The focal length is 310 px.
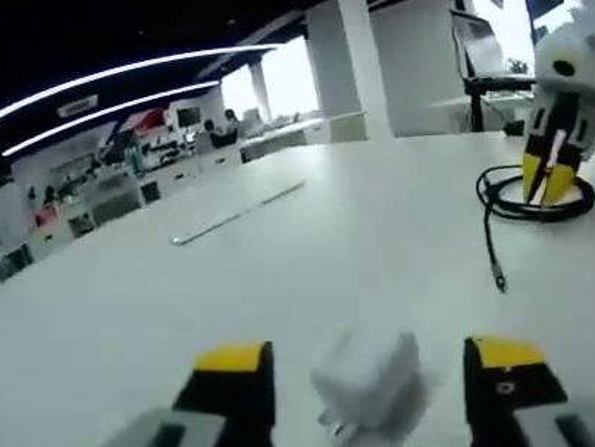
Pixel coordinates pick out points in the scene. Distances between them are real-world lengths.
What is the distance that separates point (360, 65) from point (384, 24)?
1.409 metres

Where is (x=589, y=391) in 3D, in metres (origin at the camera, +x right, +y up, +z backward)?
(0.136, -0.091, -0.083)

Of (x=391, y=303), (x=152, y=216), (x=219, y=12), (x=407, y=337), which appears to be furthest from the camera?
(x=219, y=12)

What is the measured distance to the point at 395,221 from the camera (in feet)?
1.159

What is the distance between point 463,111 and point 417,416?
254.2cm

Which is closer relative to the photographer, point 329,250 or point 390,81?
point 329,250

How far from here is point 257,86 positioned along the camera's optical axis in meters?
5.970

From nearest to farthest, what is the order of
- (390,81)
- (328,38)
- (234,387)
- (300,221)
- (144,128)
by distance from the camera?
(234,387)
(300,221)
(328,38)
(390,81)
(144,128)

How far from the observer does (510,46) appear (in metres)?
3.145

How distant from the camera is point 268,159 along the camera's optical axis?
1208mm

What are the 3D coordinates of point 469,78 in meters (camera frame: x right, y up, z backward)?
(0.490, 0.428, -0.733)

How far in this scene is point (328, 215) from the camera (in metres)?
0.435

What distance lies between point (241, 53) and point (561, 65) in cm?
655.6

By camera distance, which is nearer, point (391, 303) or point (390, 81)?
point (391, 303)

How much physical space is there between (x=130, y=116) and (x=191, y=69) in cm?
163.9

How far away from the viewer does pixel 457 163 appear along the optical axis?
0.500m

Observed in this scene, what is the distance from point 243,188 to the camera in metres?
0.775

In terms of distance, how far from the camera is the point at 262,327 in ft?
0.783

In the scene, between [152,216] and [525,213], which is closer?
[525,213]

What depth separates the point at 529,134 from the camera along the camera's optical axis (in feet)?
0.762

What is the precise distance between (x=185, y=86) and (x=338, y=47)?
11.994 ft

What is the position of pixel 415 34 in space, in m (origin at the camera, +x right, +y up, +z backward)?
(1.858, 3.211, -4.253)

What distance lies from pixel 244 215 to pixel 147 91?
256.67 inches
